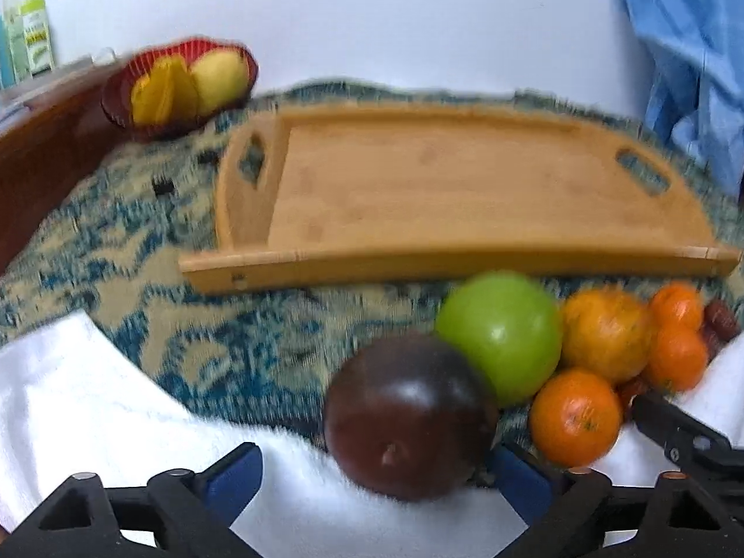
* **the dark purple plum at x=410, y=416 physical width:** 6.1cm.
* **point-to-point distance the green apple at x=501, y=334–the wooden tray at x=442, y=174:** 19.7cm.
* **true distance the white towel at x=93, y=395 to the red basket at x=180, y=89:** 39.9cm.
